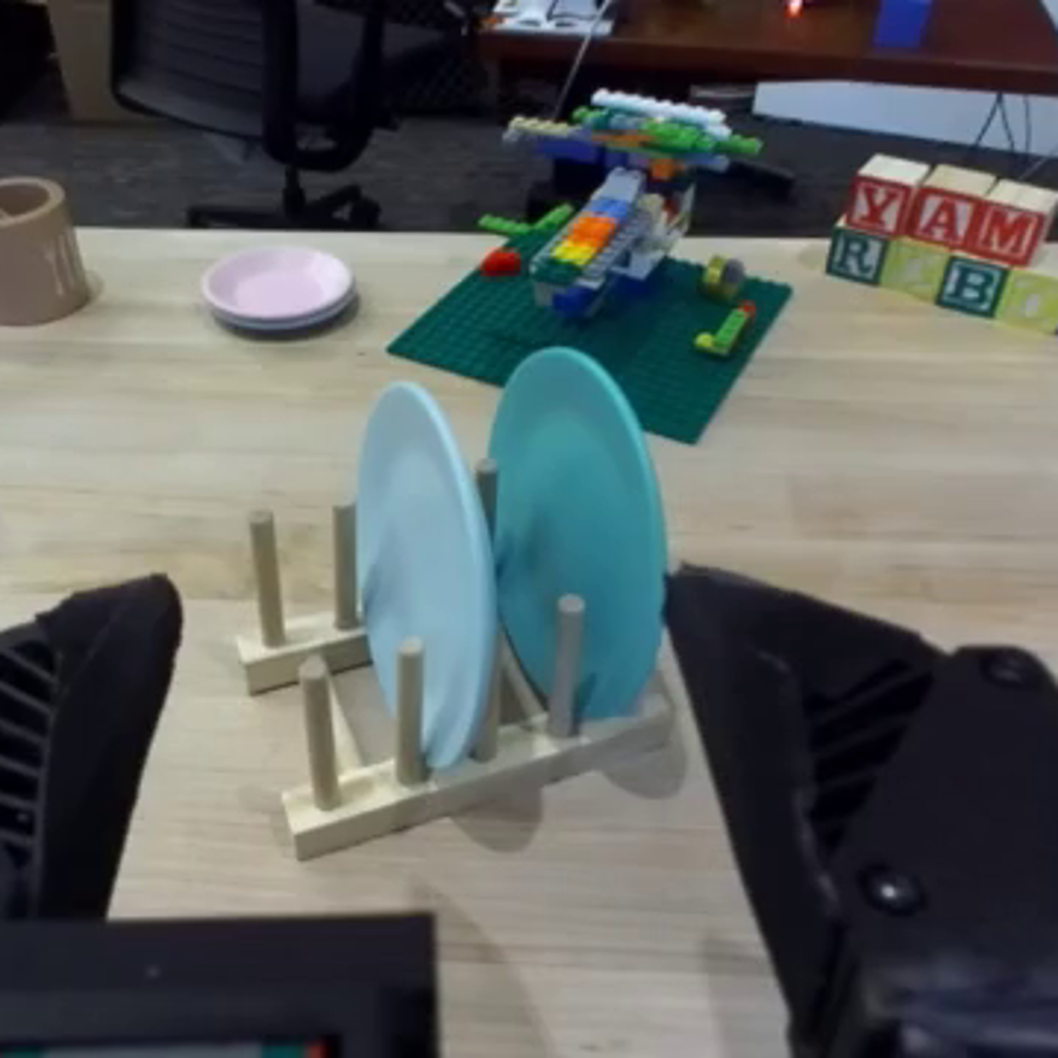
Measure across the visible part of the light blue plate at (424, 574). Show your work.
True size ≈ 10.8 cm
Edges: (426, 395), (426, 762)
Size in pixels = 762 - 395 = 367 px
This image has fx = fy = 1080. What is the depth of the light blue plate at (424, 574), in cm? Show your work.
Distance = focal length × true size / size in pixels = 1080 × 10.8 / 367 = 31.8 cm
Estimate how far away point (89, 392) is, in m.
0.515
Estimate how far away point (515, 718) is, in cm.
35.6
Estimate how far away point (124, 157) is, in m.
2.930
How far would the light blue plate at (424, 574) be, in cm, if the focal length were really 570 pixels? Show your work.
Distance = focal length × true size / size in pixels = 570 × 10.8 / 367 = 16.8 cm
